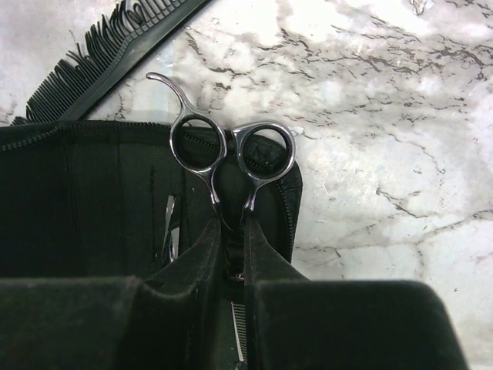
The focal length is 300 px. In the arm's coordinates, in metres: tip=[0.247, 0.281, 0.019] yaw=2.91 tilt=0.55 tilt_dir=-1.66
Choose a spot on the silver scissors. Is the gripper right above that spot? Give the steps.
Silver scissors: at (240, 156)
Where the gripper would land: (237, 220)
Error right in the picture ≈ 0.002 m
Error up in the picture ≈ 0.034 m
Picture right, in the arm's axes = (cos(yaw), sin(yaw)) = (cos(2.91), sin(2.91)) = (-0.973, 0.230)
Picture up, in the arm's axes = (-sin(yaw), cos(yaw)) = (-0.230, -0.973)
Move = error right × picture right + error up × picture up = 0.002 × (-0.973, 0.230) + 0.034 × (-0.230, -0.973) = (-0.010, -0.033) m
Goal = tip + move = (0.247, 0.281) + (-0.010, -0.033) = (0.237, 0.248) m
Distance to move = √((-0.010)² + (-0.033)²) = 0.034 m
Lined up (within 0.02 m)? 0.034 ≥ 0.02, so no
